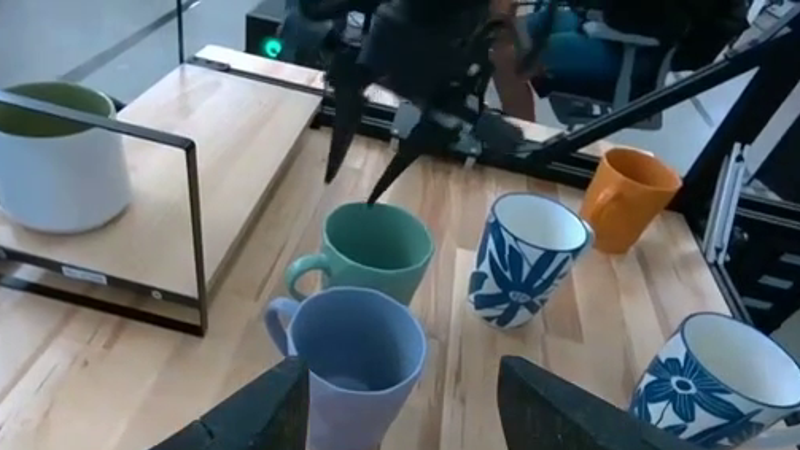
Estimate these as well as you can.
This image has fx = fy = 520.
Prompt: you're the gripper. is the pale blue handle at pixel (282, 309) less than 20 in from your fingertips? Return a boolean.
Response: true

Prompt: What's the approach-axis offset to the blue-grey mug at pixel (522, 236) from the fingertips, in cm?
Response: Close to 35.6 cm.

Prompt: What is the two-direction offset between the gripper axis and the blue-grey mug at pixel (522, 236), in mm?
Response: Aligning the claw with the blue-grey mug at pixel (522, 236) in the gripper's frame takes 131 mm right and 57 mm down.

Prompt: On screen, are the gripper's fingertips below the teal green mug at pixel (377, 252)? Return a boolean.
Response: True.

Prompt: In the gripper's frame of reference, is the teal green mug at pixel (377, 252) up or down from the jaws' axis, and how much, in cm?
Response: For the arm to point straight at the teal green mug at pixel (377, 252), its up/down shift in gripper coordinates is 6.8 cm down.

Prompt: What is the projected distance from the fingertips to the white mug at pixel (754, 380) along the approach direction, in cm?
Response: 22.9 cm in the pointing direction.

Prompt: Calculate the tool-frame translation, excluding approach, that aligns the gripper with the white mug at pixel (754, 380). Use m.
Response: In the end effector's frame, pointing the fingers straight at the white mug at pixel (754, 380) calls for a shift of 0.271 m right and 0.132 m down.

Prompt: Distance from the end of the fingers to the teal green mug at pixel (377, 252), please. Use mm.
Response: Close to 349 mm.

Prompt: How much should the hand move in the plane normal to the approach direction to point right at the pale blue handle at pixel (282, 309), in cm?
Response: Move the gripper 6.7 cm left and 7.8 cm down.

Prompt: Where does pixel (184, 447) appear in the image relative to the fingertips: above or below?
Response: In the image, pixel (184, 447) is below the fingertips.

